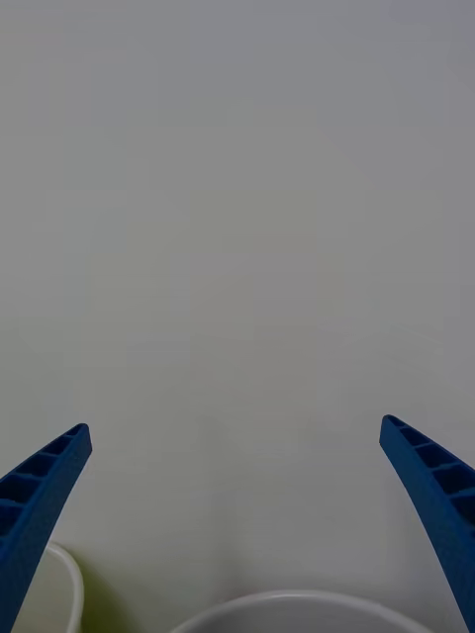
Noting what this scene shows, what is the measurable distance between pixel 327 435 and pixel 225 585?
0.425 feet

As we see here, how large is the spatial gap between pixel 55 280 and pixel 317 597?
9.33 inches

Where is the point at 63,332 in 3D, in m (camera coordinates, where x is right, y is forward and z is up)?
(-0.105, 0.236, -0.009)

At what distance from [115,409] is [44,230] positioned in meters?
0.12

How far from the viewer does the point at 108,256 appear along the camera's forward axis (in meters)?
0.22

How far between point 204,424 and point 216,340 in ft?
0.17

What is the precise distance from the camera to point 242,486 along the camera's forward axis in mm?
224

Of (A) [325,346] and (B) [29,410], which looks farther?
(B) [29,410]

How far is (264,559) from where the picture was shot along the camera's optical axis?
23.2 cm

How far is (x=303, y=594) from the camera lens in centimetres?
21.8

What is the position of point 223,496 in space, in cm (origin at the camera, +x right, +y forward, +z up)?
(-0.8, 22.9, -10.6)

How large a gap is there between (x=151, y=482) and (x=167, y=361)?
8.3cm

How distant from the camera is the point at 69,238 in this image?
0.739 feet

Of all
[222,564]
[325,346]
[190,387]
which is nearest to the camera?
[325,346]

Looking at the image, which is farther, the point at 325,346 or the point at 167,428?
the point at 167,428

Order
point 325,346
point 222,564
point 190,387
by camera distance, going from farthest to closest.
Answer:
point 222,564
point 190,387
point 325,346

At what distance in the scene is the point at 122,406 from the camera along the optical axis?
0.23 m

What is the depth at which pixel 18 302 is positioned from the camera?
24.2cm

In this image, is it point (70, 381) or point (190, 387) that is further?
point (70, 381)

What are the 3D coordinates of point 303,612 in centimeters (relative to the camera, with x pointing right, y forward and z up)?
(3.8, 21.8, -16.8)

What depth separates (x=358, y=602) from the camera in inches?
8.22

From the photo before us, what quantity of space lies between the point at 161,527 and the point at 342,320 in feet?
0.58

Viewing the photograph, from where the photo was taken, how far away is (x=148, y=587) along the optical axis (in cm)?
26.4
